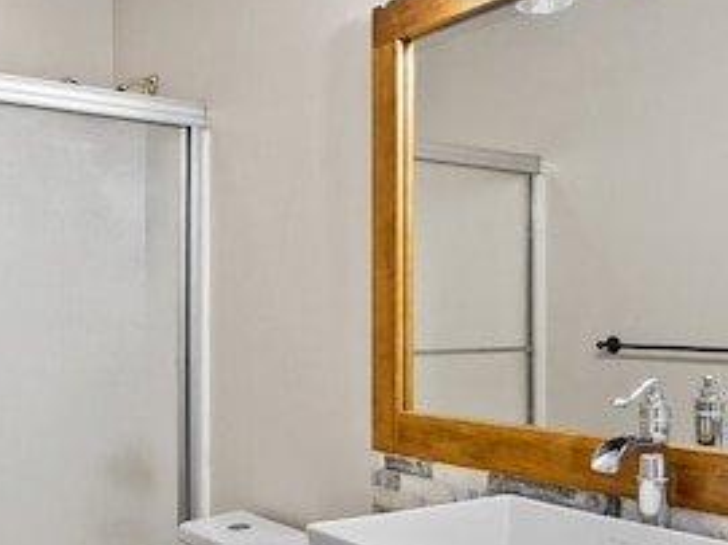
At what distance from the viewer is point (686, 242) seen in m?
1.40

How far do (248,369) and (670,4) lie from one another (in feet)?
4.89

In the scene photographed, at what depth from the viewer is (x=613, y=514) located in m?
1.45

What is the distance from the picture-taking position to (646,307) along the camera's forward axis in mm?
1458

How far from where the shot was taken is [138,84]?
300 cm

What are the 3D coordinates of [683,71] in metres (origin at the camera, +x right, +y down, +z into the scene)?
(0.49, -0.31, 1.43)

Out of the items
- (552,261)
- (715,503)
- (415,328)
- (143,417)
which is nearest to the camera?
(715,503)

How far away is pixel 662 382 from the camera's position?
4.63 feet

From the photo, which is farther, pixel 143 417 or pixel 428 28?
pixel 143 417

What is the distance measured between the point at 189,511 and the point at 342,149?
1.23 m

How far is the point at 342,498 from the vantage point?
210 cm

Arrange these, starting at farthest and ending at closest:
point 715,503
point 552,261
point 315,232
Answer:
point 315,232
point 552,261
point 715,503

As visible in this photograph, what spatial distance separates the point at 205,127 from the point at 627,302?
1.62 metres

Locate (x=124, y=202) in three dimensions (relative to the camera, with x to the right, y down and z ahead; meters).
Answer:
(-0.71, -0.20, 2.70)

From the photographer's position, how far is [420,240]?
1904 mm

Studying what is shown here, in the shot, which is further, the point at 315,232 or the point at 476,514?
the point at 315,232

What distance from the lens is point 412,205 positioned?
6.32 feet

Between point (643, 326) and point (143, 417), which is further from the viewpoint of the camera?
point (143, 417)

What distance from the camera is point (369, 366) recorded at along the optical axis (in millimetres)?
2043

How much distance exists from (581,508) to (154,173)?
5.66 ft

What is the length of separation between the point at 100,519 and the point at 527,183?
1670mm

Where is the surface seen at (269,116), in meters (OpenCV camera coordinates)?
(-0.25, -0.41, 2.44)

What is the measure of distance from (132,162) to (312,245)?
2.49ft
